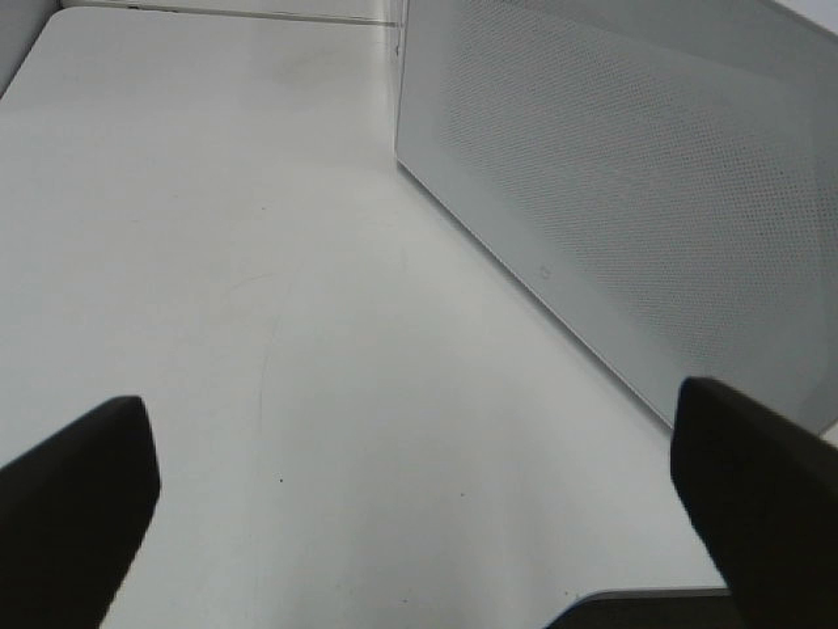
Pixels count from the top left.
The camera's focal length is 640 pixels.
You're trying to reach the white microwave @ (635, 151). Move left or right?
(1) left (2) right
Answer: 2
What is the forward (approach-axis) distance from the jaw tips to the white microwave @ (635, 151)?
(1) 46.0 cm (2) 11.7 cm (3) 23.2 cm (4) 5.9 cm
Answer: 3
